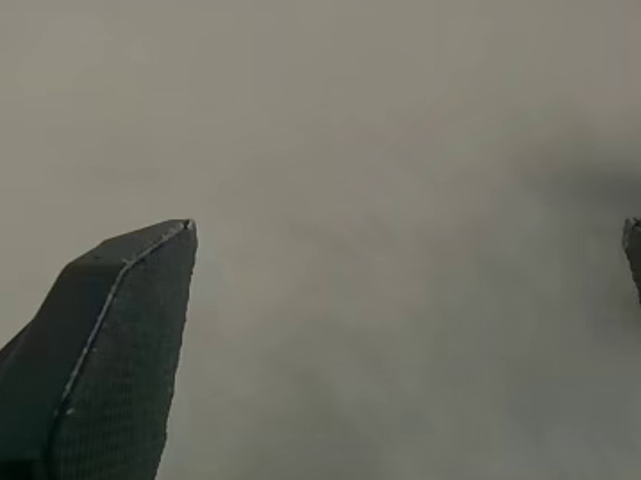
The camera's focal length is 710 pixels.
- Looking at this photo, what's the depth of the spot at (120, 348)? Answer in a sentence.
- The scene depth at the spot at (120, 348) is 7.3cm.
- Report the depth value at the spot at (379, 247). Answer in a sentence.
- The spot at (379, 247) has a depth from the camera of 23.9cm.
- How far into the scene is the spot at (350, 454), counting from the camera? Answer in a sentence.
- The spot at (350, 454) has a depth from the camera of 17.2cm.
- Compute the depth of the spot at (499, 436) in camera coordinates. Answer in a sentence.
- The estimated depth of the spot at (499, 436) from the camera is 18.5cm.
- How far from the camera would you say the spot at (511, 446) is? Answer in a sentence.
- The range from the camera to the spot at (511, 446) is 18.3cm.
- What's the length of the vector from the spot at (425, 295) to the spot at (156, 288)? Answer in a sentence.
- The 3D distance between the spot at (425, 295) and the spot at (156, 288) comes to 14.8cm.
- The spot at (425, 295) — depth? Answer in a sentence.
- In this image, the depth of the spot at (425, 295) is roughly 22.3cm.
